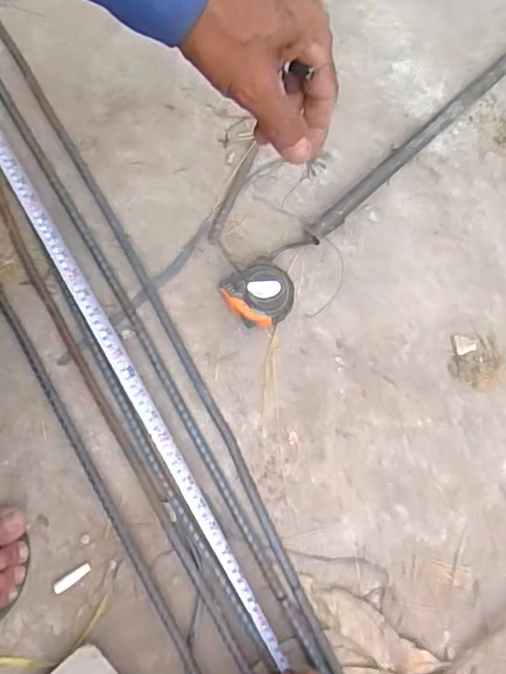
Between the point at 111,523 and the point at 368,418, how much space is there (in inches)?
11.13

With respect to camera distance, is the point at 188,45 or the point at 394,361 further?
the point at 394,361

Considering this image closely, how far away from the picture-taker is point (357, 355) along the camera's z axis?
1.955 feet

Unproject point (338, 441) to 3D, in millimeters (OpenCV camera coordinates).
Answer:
(89, 108, 580)

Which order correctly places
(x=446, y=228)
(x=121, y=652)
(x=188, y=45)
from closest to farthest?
(x=188, y=45) < (x=121, y=652) < (x=446, y=228)

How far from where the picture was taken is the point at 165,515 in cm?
55.1

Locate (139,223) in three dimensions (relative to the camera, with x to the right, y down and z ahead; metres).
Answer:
(-0.130, -0.130, 0.616)

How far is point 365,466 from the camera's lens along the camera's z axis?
0.578m

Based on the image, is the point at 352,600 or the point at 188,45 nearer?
the point at 188,45

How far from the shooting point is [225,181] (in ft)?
2.045

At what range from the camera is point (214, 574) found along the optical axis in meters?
0.538

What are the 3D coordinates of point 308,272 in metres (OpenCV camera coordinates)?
(0.062, -0.072, 0.612)

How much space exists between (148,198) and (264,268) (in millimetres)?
163

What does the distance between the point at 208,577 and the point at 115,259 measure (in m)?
0.345

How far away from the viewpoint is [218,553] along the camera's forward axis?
1.756 ft

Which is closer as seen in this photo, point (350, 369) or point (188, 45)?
point (188, 45)

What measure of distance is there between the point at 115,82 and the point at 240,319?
322mm

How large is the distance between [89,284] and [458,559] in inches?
18.60

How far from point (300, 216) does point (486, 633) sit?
0.458m

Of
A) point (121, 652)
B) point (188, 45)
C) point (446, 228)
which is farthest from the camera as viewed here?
point (446, 228)

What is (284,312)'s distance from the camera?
576mm

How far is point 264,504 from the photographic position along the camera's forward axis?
1.861 ft

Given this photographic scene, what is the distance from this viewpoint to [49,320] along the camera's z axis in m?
0.578
